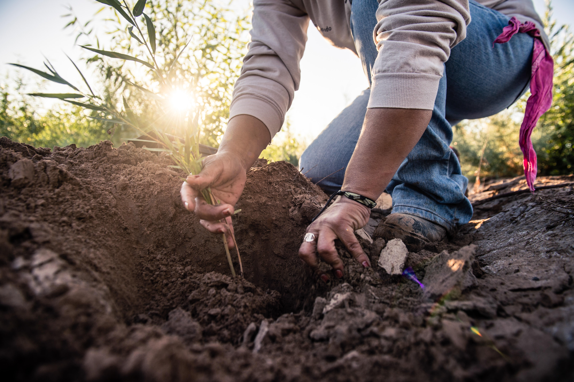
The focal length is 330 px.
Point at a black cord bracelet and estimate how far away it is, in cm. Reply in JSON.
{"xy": [351, 196], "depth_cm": 47.4}
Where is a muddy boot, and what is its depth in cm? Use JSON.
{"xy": [410, 230], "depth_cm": 56.1}
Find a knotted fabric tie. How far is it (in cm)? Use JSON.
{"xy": [537, 91], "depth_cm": 66.4}
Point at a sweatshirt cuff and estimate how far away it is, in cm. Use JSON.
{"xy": [404, 90], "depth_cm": 45.0}
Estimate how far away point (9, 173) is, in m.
0.400
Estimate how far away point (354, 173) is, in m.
0.483
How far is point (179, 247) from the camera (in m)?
0.509
